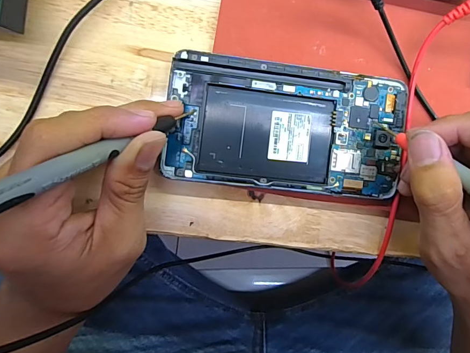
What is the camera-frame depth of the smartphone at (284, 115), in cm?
22.1
